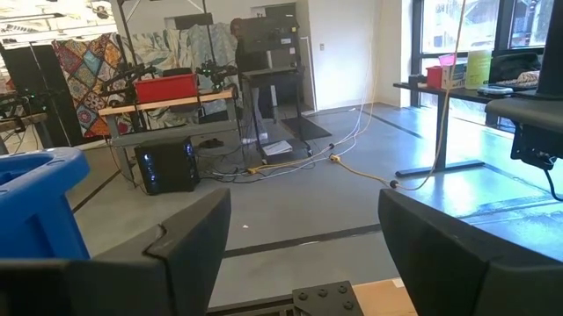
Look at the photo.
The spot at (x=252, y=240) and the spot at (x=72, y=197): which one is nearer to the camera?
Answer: the spot at (x=252, y=240)
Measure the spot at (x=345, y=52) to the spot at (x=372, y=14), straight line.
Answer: 76 cm
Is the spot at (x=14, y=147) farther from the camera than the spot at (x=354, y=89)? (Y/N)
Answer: N
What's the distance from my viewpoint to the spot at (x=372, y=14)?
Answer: 468 cm
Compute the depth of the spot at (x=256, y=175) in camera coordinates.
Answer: 283 cm
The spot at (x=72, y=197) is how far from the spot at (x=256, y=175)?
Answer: 186 cm
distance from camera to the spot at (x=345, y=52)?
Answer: 475 cm
